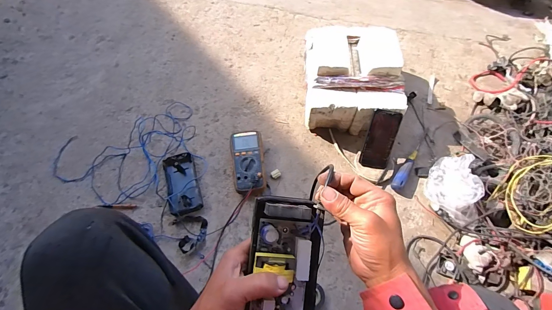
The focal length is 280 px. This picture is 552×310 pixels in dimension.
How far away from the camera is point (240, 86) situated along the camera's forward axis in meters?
0.937

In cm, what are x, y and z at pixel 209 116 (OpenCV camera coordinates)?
(-21.3, -12.3, 88.4)

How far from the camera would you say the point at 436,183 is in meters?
0.760

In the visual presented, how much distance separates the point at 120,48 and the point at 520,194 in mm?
1349

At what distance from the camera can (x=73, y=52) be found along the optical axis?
1.065 meters

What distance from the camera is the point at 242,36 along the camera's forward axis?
1045mm

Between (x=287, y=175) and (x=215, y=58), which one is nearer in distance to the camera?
(x=287, y=175)

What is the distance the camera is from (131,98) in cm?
91.4

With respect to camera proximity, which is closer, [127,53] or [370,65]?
[370,65]

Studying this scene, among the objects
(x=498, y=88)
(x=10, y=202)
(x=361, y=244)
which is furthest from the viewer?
(x=498, y=88)

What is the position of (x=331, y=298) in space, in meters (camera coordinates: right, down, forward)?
(0.132, 0.342, 0.652)

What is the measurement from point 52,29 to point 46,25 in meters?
0.029

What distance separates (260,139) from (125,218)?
490 millimetres

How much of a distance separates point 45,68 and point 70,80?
171 millimetres

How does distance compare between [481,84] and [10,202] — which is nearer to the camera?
[10,202]

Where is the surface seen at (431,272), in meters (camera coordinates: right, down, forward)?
(0.394, 0.298, 0.691)

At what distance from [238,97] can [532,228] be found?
2.875ft

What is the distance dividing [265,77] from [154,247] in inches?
28.40

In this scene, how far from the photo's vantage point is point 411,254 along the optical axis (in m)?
0.710

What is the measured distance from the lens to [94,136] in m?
0.843

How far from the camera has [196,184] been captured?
76.7 centimetres

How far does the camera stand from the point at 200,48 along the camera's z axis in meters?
1.020

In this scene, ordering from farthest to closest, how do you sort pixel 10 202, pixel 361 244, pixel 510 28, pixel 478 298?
pixel 510 28
pixel 10 202
pixel 478 298
pixel 361 244
